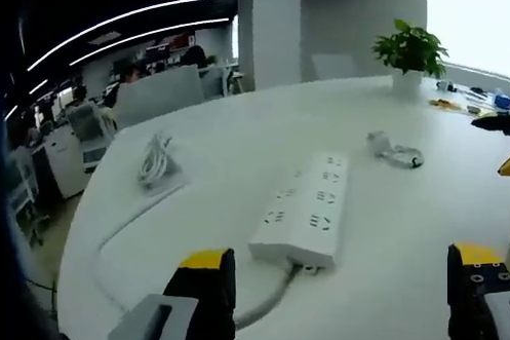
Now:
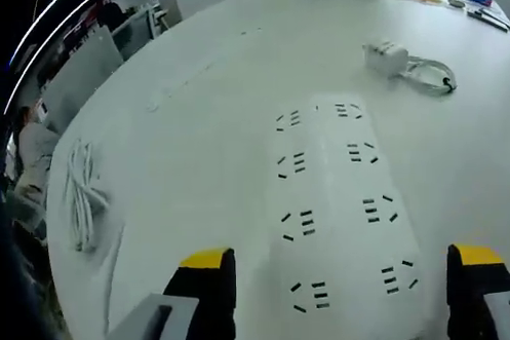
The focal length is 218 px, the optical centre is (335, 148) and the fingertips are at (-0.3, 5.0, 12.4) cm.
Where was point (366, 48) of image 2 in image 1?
[368, 136]
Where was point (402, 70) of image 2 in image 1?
[384, 151]
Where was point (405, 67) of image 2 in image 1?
[389, 150]
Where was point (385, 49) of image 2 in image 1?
[375, 135]
